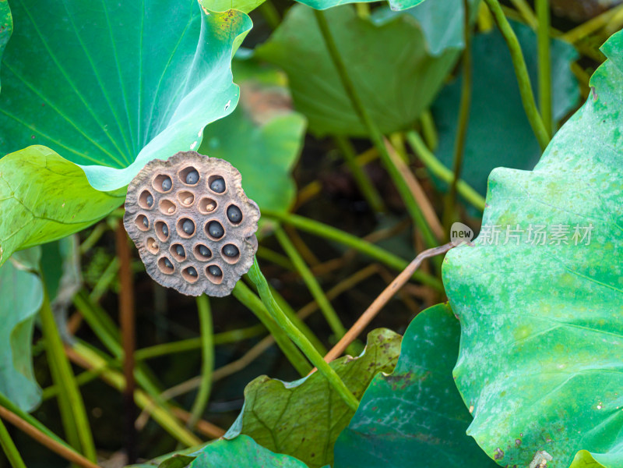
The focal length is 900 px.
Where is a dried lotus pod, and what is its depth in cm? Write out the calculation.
Pixel: (191, 223)
Opposite edges: (159, 161), (227, 293)
Span in the image = √((227 - 159)² + (293 - 161)²) = 148 px
Real span ≈ 9.8 cm
Distance = focal length × real span / span in the image = 900 × 9.8 / 148 = 59.6 cm
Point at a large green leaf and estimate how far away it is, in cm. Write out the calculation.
Pixel: (368, 64)
Opposite edges: (256, 53), (445, 76)
Span in the image = √((445 - 256)² + (76 - 53)²) = 190 px
Real span ≈ 22.0 cm
Distance = focal length × real span / span in the image = 900 × 22.0 / 190 = 104.2 cm
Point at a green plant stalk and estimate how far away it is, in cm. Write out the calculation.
Pixel: (374, 133)
Opposite edges: (314, 12), (433, 246)
Span in the image = √((433 - 314)² + (246 - 12)²) = 263 px
Real span ≈ 27.1 cm
Distance = focal length × real span / span in the image = 900 × 27.1 / 263 = 92.7 cm
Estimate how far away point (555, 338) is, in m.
0.616
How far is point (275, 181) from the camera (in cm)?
103.4
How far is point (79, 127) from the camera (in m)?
0.744
